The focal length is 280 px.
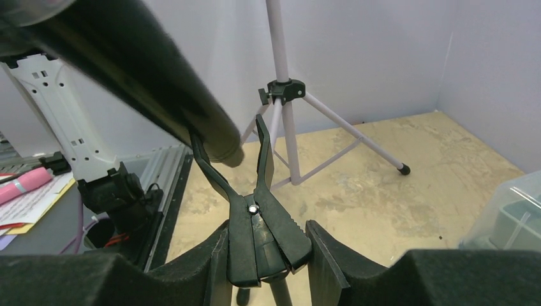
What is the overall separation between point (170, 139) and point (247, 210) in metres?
0.74

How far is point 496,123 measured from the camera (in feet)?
1.95

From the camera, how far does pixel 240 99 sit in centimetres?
74.1

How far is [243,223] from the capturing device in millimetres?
118

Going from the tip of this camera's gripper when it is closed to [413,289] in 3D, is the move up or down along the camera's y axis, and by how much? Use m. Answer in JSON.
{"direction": "up", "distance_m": 0.017}

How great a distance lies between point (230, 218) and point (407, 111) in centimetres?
79.9

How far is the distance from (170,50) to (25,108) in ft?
3.28

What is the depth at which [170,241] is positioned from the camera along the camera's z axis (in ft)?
1.72

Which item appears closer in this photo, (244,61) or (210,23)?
(210,23)

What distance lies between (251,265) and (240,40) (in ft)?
2.11

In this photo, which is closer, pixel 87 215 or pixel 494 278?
pixel 494 278

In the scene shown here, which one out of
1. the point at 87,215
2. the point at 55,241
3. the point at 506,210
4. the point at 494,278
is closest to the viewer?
the point at 494,278

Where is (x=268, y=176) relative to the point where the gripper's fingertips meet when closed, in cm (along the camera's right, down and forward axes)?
(-0.1, -2.5, 0.2)

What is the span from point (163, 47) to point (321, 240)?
9.4cm

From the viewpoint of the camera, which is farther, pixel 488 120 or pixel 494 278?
pixel 488 120

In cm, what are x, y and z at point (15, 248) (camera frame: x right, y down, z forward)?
(-52.2, 18.5, 55.1)

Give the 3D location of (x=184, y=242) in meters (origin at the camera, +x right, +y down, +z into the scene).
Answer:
(-0.170, 0.162, 0.517)

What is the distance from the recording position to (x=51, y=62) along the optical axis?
38.6 centimetres

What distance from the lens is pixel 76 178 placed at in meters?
0.45

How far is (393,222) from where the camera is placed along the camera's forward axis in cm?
48.4

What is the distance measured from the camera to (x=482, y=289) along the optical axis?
0.03 m

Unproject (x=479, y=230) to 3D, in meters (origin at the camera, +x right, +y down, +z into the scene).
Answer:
(0.207, 0.075, 0.277)

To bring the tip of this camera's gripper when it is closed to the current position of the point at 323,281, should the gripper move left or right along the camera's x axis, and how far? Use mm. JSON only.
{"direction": "right", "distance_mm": 17}

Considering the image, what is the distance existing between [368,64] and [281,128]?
0.921 ft

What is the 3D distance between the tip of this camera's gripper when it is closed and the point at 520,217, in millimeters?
229

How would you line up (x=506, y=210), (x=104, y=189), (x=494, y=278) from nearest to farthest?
(x=494, y=278)
(x=506, y=210)
(x=104, y=189)

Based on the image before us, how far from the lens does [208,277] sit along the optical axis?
7.3cm
